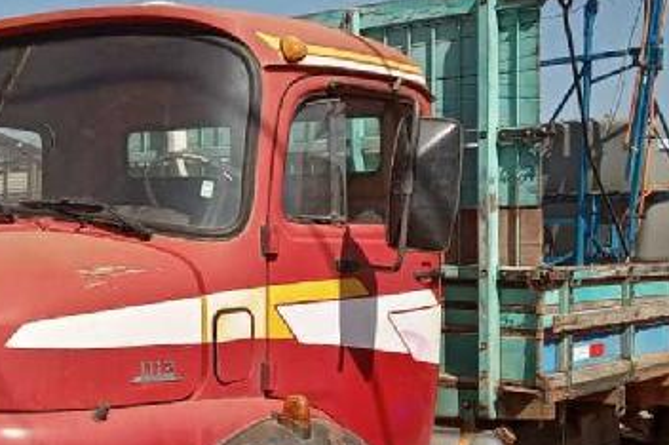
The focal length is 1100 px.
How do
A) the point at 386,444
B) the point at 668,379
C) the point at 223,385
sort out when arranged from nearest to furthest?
the point at 223,385 < the point at 386,444 < the point at 668,379

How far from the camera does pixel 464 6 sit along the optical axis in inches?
191

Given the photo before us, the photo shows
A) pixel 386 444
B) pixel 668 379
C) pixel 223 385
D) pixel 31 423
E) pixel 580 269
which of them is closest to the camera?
pixel 31 423

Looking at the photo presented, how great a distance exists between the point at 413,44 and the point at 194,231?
85.1 inches

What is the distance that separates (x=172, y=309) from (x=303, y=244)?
0.64 metres

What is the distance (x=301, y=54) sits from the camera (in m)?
3.48

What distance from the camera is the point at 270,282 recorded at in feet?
10.8

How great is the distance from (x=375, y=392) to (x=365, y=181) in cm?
72

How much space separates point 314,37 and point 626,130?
26.5 feet

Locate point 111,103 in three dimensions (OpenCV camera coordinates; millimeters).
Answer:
(-689, -366, 3373)

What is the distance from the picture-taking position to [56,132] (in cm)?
341

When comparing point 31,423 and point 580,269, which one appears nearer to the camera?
point 31,423

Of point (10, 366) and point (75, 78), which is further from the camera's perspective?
point (75, 78)

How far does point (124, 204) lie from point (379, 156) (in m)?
0.99

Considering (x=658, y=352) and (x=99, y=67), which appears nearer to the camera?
(x=99, y=67)

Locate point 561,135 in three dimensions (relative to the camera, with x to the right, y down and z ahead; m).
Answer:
(1.91, -0.72, 9.56)

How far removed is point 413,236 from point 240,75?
78cm

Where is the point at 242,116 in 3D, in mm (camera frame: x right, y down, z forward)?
(-282, -319, 3355)

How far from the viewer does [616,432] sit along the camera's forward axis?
239 inches

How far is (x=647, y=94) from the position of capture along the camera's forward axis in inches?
528

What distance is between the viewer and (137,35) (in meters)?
3.44

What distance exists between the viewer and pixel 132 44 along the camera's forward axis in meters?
3.43

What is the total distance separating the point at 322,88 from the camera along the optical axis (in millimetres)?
3607
